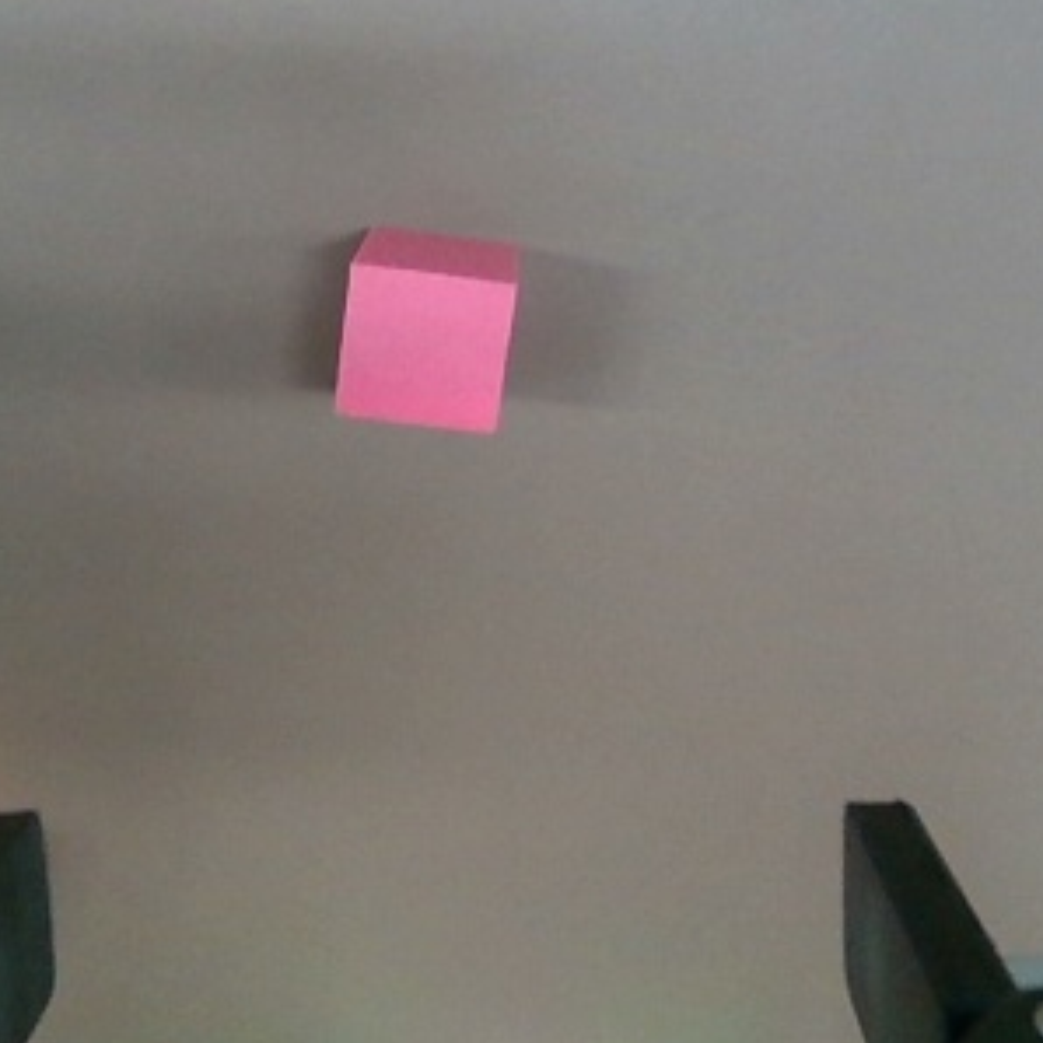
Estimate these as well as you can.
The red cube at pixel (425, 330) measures 6.0 cm across.
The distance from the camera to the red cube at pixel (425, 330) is 49.3 cm.
